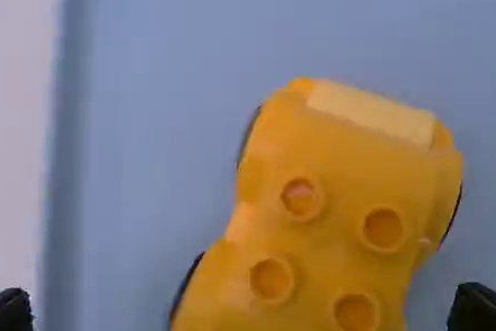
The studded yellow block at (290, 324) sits 0.011 m from the gripper's fingertips.
